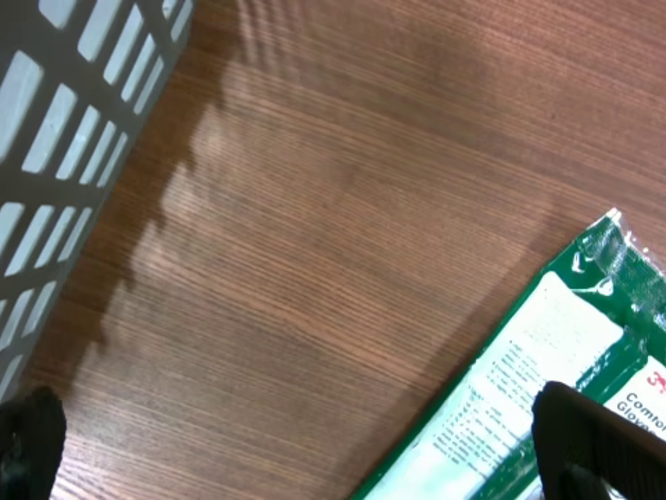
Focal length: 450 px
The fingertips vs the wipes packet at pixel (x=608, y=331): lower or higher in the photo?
lower
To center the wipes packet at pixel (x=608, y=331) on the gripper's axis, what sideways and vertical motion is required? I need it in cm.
17 cm right; 8 cm down
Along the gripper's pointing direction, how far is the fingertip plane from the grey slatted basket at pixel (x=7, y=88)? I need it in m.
0.04 m
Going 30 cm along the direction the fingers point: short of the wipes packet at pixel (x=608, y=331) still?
nope
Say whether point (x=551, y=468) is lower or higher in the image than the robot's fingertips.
lower
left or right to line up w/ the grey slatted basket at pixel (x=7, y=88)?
left
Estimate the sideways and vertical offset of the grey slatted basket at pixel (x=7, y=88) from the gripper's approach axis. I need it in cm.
7 cm left; 6 cm up
